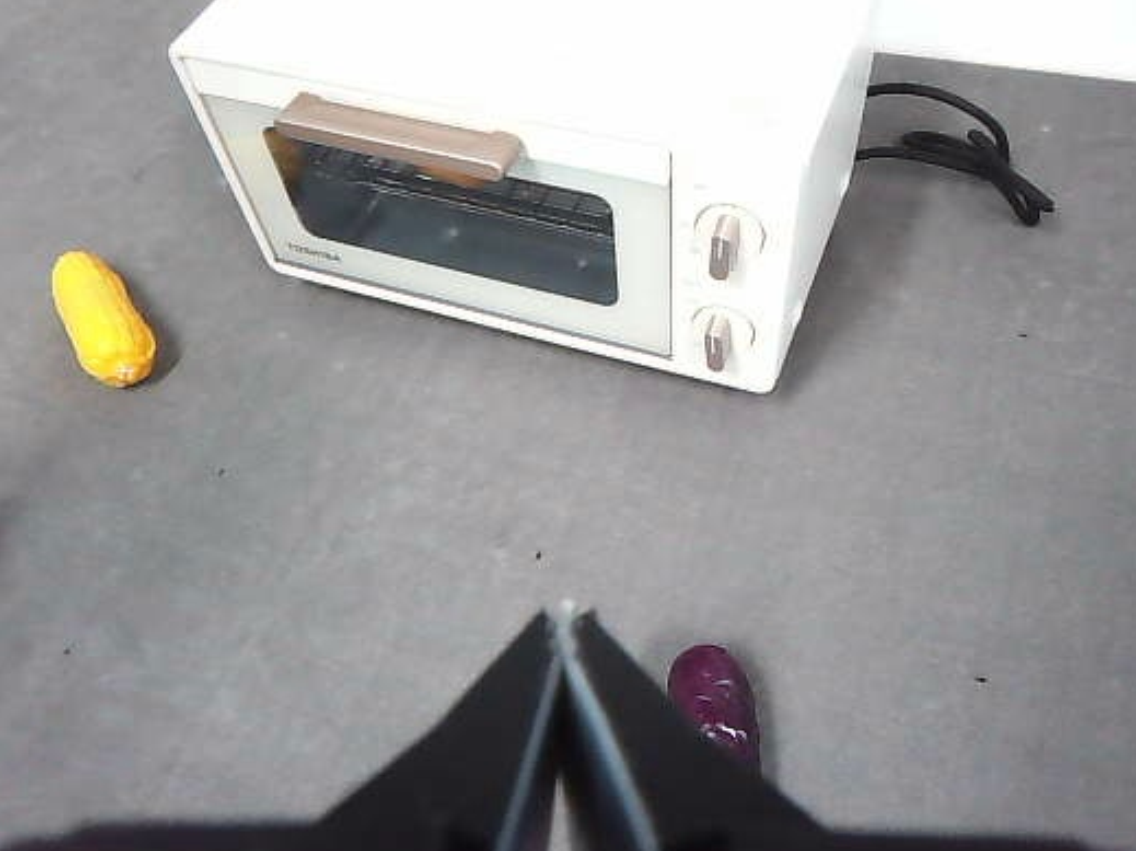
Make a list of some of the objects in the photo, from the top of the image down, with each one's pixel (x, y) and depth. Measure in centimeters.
yellow corn: [112, 342], 65.2 cm
purple eggplant: [708, 685], 48.5 cm

